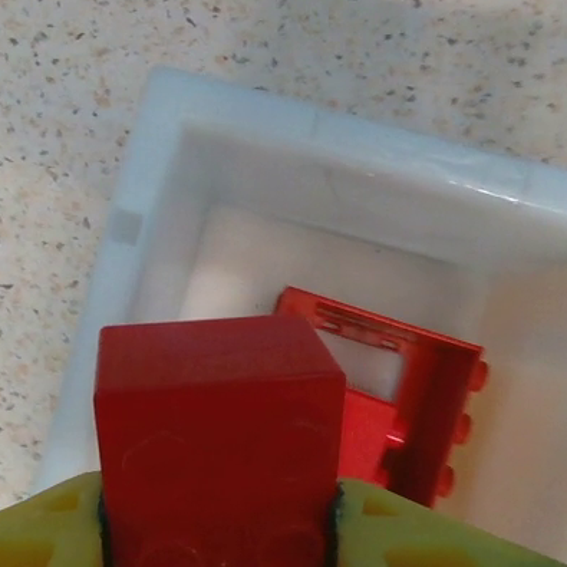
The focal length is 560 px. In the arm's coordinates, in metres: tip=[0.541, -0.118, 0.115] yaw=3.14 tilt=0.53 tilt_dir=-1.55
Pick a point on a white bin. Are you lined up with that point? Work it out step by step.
White bin: at (131, 234)
Going straight down, the gripper lands at: (221, 510)
Gap right in the picture ≈ -0.020 m
Gap up in the picture ≈ 0.051 m
Picture right, in the arm's axes = (cos(yaw), sin(yaw)) = (cos(3.14), sin(3.14)) = (-1.000, 0.002)
Picture up, in the arm's axes = (-sin(yaw), cos(yaw)) = (-0.002, -1.000)
Move = gap right × picture right + gap up × picture up = -0.020 × (-1.000, 0.002) + 0.051 × (-0.002, -1.000) = (0.020, -0.051) m
Goal = tip + move = (0.541, -0.118) + (0.020, -0.051) = (0.561, -0.169) m
Length of the move = √(0.020² + (-0.051)²) = 0.055 m
Lined up (within 0.02 m)? 0.055 ≥ 0.02, so no
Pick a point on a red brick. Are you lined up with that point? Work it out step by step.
Red brick: at (217, 421)
Going straight down, the gripper lands at: (221, 510)
Gap right in the picture ≈ 0.000 m
Gap up in the picture ≈ 0.019 m
Picture right, in the arm's axes = (cos(yaw), sin(yaw)) = (cos(3.14), sin(3.14)) = (-1.000, 0.002)
Picture up, in the arm's axes = (-sin(yaw), cos(yaw)) = (-0.002, -1.000)
Move = gap right × picture right + gap up × picture up = 0.000 × (-1.000, 0.002) + 0.019 × (-0.002, -1.000) = (0.000, -0.019) m
Goal = tip + move = (0.541, -0.118) + (0.000, -0.019) = (0.541, -0.137) m
Length of the move = √(0.000² + (-0.019)²) = 0.019 m
Lined up (within 0.02 m)? 0.019 < 0.02, so yes
